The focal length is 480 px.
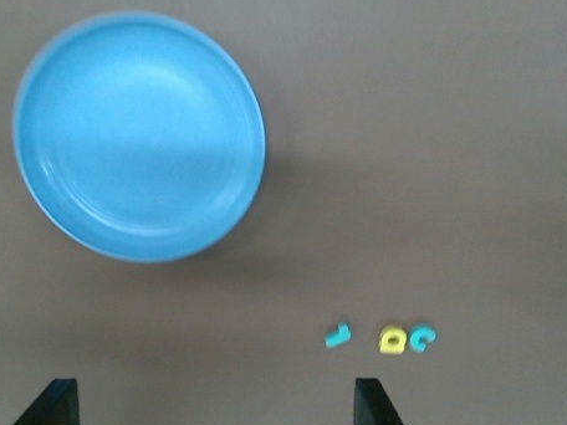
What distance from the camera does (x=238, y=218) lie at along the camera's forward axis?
39.9 cm

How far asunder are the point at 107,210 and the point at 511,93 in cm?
35.7

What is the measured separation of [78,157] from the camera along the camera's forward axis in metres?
0.39

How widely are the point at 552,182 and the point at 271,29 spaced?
0.28m

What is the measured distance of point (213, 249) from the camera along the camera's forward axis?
434 millimetres

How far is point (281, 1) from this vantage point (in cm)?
37.5

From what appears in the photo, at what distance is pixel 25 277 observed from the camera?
1.393 ft

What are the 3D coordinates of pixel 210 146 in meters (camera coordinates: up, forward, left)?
(0.055, 0.398, 0.061)

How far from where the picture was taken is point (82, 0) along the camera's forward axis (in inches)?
14.15

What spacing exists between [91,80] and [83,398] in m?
0.31

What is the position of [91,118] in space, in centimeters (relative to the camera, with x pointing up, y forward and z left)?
(7.7, 38.1, 15.7)

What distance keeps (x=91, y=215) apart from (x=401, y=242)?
0.28 m

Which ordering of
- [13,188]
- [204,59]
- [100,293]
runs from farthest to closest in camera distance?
[100,293]
[13,188]
[204,59]

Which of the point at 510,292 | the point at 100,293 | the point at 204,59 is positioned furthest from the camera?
the point at 510,292

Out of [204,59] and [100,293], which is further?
[100,293]

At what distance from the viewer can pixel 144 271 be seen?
434 mm

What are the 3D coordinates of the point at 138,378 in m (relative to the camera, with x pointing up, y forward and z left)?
(-0.165, 0.470, 0.144)

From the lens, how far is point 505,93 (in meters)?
0.42

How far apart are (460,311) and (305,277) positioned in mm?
158

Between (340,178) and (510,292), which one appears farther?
(510,292)

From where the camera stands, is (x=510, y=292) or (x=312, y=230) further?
(x=510, y=292)

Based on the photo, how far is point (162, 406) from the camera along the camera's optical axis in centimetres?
48.3

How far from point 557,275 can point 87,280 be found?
444 mm
